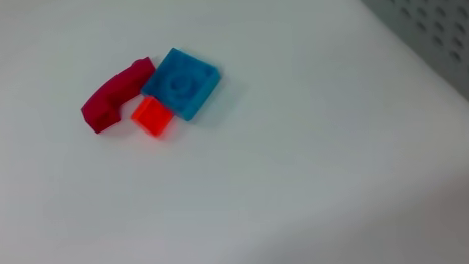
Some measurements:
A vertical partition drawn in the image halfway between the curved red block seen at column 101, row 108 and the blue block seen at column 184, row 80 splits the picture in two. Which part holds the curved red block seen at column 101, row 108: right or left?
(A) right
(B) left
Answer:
(B)
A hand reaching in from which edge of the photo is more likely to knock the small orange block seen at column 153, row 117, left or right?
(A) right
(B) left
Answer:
(B)
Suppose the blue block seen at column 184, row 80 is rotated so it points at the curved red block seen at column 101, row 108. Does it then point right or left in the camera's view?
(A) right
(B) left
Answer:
(B)
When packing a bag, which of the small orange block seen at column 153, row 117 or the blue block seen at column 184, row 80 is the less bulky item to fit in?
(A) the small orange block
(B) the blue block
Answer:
(A)
